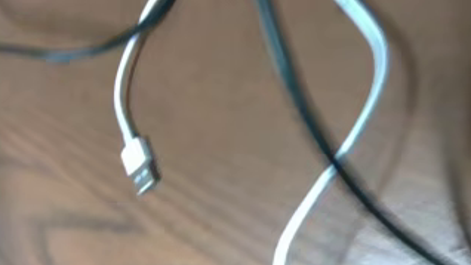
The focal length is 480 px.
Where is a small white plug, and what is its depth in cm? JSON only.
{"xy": [137, 153], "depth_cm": 25.0}
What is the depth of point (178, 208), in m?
0.235
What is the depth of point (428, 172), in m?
0.165
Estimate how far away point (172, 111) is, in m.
0.238
